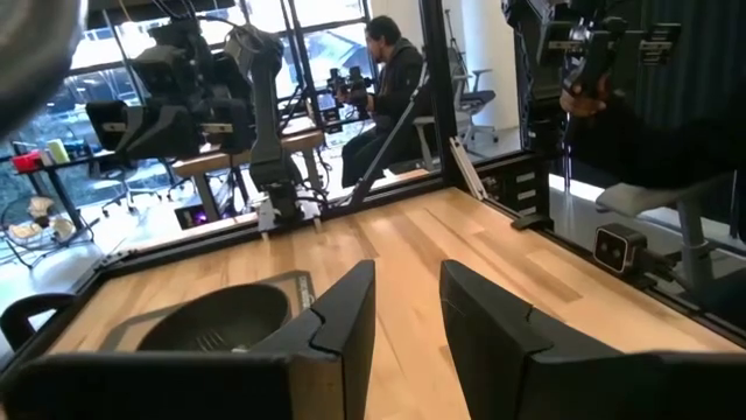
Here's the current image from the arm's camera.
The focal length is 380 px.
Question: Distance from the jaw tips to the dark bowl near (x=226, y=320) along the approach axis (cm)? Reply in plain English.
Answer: Counting only the direction the gripper points, the dark bowl near (x=226, y=320) is ahead of the jaw tips by 27.0 cm.

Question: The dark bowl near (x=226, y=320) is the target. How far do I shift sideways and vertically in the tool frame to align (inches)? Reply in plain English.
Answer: The in-plane displacement from the gripper axis to the dark bowl near (x=226, y=320) amounts to 7.2 in left and 8.2 in down.

